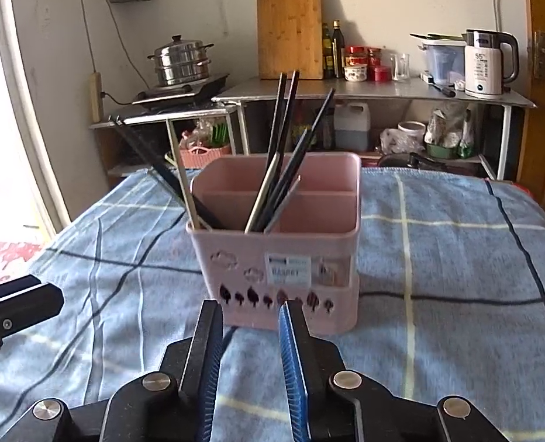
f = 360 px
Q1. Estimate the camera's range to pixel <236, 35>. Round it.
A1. 1.6 m

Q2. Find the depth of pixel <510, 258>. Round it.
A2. 0.4 m

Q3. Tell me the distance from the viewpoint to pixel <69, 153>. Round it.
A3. 1.4 m

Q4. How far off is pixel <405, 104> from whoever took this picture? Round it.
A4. 1.5 m

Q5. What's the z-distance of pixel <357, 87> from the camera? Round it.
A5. 1.3 m

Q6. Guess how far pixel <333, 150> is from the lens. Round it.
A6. 1.6 m

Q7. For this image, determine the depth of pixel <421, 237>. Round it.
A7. 0.4 m

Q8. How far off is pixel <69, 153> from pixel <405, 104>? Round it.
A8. 1.6 m

